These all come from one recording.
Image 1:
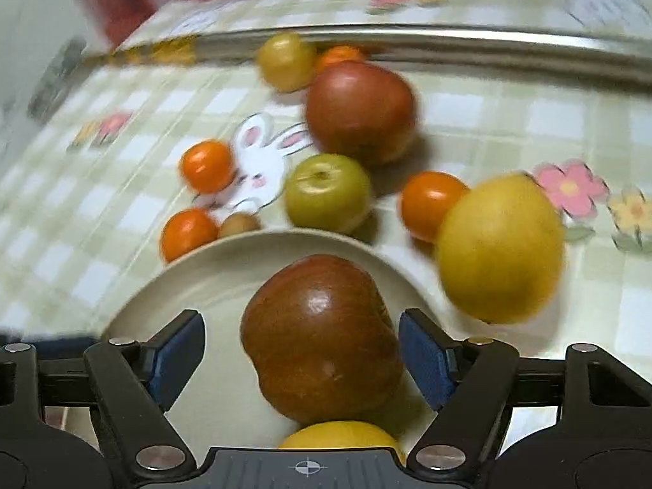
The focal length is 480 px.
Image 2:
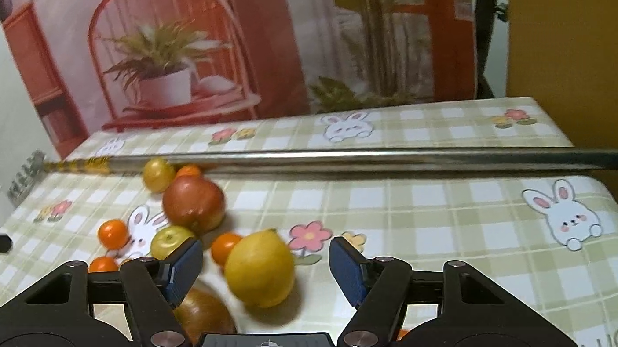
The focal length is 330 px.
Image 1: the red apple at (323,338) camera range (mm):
137
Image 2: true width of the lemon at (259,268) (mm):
56
